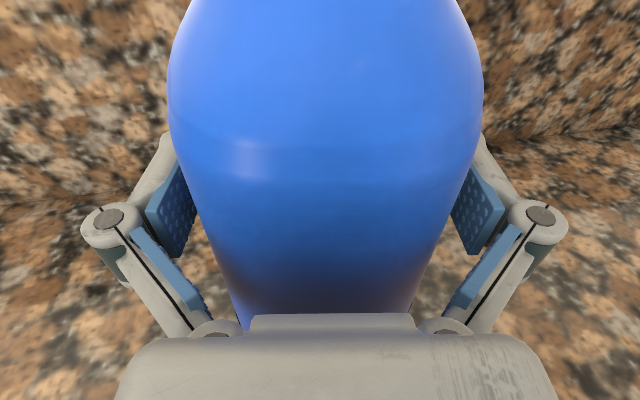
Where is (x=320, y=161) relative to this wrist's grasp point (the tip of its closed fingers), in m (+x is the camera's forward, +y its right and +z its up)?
(-0.072, -0.001, -0.012)

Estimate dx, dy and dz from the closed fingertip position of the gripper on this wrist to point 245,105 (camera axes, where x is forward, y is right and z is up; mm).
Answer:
(-74, -15, -2)

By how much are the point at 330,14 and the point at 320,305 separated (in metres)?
0.076

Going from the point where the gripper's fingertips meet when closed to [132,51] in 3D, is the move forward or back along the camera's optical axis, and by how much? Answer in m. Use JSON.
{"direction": "forward", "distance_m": 0.114}

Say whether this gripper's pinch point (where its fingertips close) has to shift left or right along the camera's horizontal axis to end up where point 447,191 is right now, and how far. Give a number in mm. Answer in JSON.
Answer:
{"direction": "right", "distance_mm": 28}

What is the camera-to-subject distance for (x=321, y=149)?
0.061 m

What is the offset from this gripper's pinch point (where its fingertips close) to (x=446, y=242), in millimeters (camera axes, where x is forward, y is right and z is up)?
(157, 113, -58)

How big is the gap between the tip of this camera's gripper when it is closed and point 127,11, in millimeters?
203

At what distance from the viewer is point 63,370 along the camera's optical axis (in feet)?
0.704

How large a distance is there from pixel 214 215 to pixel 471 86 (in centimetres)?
6.4

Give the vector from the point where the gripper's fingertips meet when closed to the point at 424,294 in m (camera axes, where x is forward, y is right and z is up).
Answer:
(0.120, 0.081, -0.094)

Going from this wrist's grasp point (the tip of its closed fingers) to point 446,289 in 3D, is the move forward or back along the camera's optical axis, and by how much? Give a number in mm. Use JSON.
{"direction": "forward", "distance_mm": 124}

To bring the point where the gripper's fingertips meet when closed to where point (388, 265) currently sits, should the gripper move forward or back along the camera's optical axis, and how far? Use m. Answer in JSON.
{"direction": "back", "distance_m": 0.049}

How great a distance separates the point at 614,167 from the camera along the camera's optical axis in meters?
0.369

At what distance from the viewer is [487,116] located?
36.8 cm

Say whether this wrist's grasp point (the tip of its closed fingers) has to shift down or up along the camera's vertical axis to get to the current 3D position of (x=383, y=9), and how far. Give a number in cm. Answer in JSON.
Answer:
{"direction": "up", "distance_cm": 1.8}

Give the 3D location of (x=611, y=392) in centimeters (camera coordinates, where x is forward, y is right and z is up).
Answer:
(20.8, 18.7, -12.3)

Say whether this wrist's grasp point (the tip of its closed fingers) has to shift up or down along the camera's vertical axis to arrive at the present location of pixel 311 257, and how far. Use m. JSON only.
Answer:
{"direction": "down", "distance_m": 0.034}

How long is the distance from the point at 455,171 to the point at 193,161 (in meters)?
0.057

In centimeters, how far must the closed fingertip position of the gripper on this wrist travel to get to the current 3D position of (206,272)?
18.2
